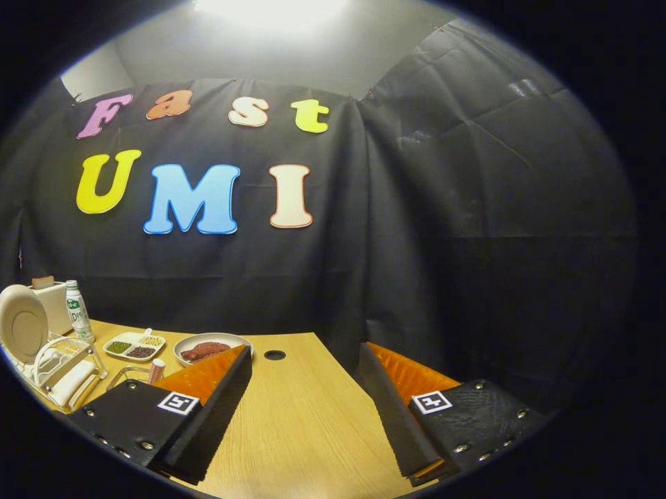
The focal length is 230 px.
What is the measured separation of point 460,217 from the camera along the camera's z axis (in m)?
0.593

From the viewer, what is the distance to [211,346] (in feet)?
1.436

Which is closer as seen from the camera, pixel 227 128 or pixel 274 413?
pixel 274 413

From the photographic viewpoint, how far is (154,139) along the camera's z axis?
63.1 centimetres

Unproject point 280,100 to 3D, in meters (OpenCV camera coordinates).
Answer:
(-0.239, -0.878, 0.902)

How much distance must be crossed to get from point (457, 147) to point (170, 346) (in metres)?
1.049

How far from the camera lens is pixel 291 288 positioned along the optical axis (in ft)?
2.652

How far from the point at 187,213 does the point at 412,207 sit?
806 millimetres

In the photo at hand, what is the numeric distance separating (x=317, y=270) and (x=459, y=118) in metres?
0.826

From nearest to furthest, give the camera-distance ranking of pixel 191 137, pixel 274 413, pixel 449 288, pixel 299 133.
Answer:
pixel 274 413, pixel 449 288, pixel 191 137, pixel 299 133

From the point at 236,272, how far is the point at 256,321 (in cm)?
21.8

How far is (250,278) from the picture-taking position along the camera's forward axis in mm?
759

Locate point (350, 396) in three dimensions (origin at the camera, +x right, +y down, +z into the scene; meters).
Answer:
(0.039, 0.295, 0.323)

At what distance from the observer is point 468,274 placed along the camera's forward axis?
22.13 inches

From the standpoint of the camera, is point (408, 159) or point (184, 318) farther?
point (408, 159)

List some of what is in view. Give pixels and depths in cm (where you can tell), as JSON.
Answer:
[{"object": "divided white tray", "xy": [135, 345], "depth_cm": 34.2}, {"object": "white wire dish rack", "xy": [62, 367]}, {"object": "pale round plate", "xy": [21, 323]}, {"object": "wire basket", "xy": [127, 374]}, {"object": "clear bottle", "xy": [78, 312]}, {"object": "wooden table", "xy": [304, 409], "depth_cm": 27.8}]

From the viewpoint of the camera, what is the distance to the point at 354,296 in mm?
869

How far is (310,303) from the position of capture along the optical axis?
82.8 cm
